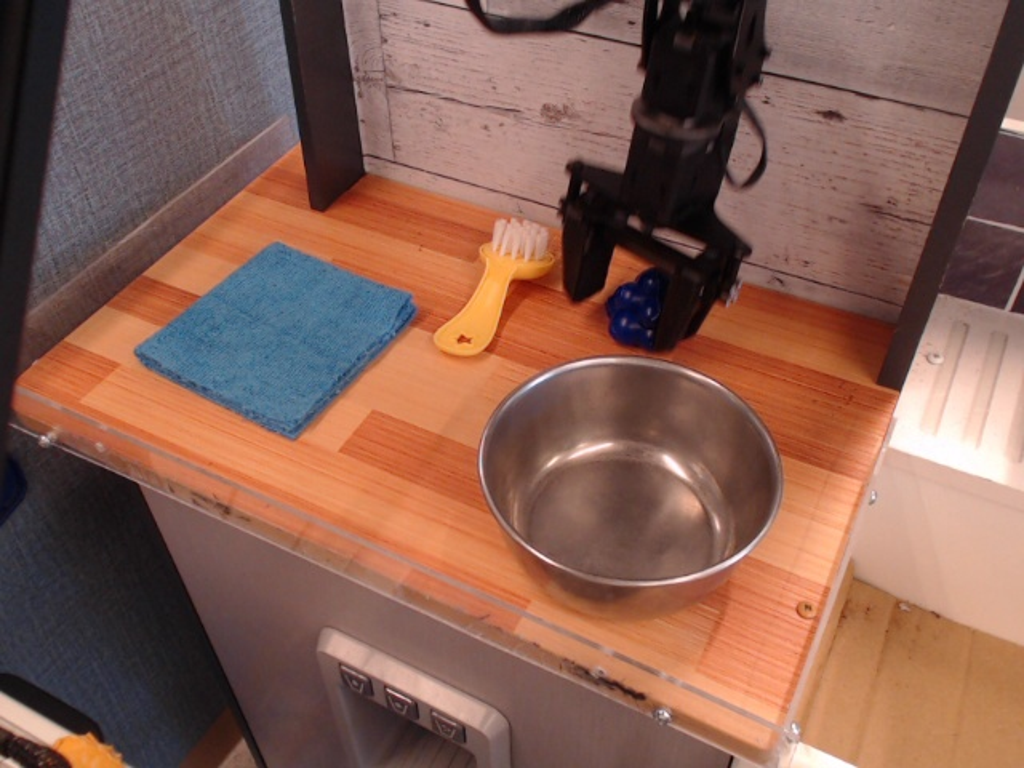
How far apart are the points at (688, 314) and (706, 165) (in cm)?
6.8
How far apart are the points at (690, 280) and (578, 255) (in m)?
0.065
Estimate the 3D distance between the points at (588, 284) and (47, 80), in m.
0.369
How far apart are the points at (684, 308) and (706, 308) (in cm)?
2.6
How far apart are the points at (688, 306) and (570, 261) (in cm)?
7.0
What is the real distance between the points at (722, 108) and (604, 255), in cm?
10.9
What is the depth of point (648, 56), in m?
0.420
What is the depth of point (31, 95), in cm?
14.9
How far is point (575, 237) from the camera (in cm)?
47.7
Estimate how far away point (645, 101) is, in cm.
41.8
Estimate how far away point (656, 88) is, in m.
0.412
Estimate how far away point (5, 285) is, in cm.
15.8
